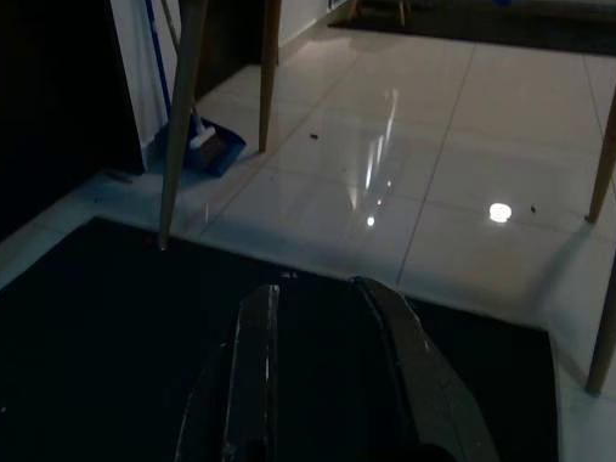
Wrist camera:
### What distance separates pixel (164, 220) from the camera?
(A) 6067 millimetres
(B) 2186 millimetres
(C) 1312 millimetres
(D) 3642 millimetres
C

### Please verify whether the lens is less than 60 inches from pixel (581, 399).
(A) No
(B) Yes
B

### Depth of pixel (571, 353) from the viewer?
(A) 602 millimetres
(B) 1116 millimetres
B

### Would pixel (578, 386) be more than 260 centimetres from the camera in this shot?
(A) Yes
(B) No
B

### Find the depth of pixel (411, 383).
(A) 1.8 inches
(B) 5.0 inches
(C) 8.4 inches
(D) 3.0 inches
D

